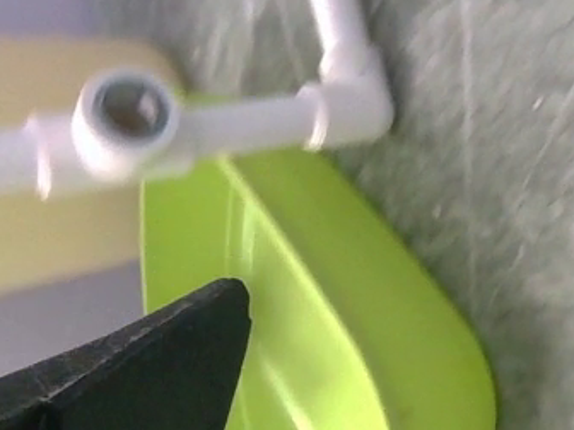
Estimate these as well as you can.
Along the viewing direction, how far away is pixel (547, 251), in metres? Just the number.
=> 0.311
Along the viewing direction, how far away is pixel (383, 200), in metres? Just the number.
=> 0.434
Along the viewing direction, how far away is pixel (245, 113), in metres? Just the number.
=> 0.369
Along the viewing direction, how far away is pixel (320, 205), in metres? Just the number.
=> 0.407
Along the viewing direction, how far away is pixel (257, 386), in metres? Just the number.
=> 0.620
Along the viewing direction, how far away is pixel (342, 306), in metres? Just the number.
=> 0.341
